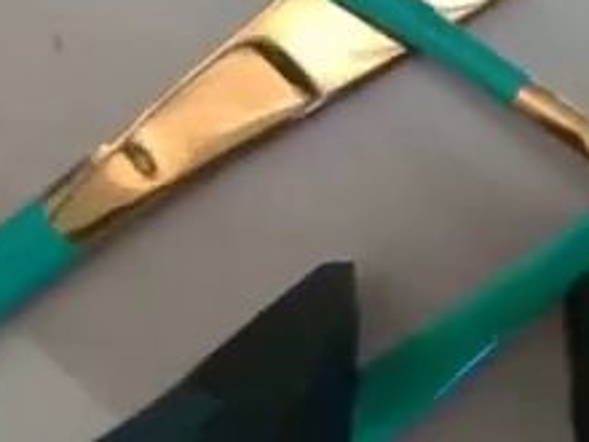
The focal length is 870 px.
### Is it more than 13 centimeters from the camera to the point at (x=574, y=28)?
No

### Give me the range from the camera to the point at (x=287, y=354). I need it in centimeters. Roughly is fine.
Around 8 centimeters

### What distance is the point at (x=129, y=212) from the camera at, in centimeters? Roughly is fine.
Around 10 centimeters

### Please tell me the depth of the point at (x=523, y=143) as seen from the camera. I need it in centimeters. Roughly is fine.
Around 10 centimeters

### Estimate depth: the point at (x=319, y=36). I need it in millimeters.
Around 99 millimeters

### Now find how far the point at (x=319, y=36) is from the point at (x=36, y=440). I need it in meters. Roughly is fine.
Around 0.05 meters

